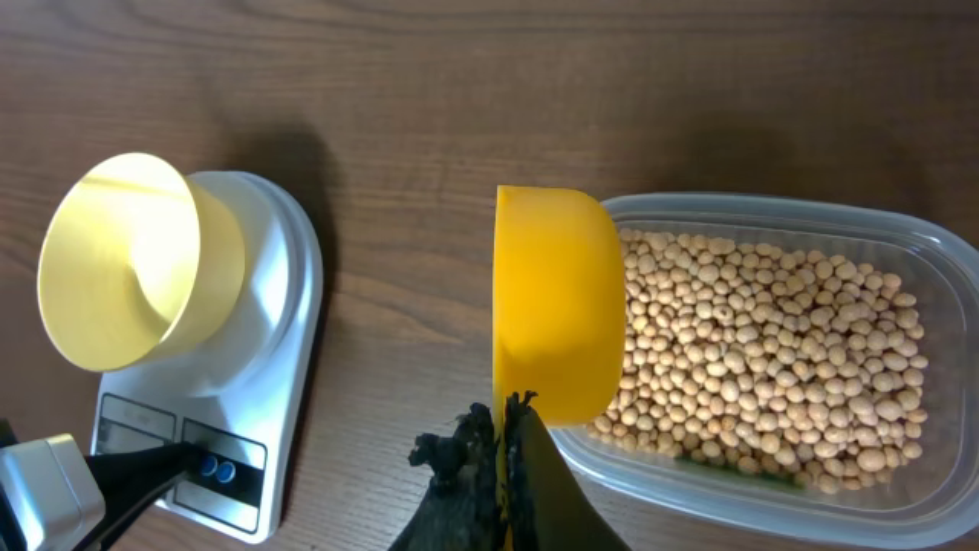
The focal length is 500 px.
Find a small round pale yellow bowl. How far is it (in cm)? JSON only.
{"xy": [130, 262], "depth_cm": 31.6}
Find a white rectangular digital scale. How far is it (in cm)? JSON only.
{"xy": [274, 360], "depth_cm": 29.7}
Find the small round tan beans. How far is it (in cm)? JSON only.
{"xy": [780, 352], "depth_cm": 19.3}
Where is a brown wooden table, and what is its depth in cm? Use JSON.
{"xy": [458, 77], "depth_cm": 31.6}
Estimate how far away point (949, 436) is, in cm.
17.2
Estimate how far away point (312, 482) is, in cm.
30.4
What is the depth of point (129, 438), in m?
0.327
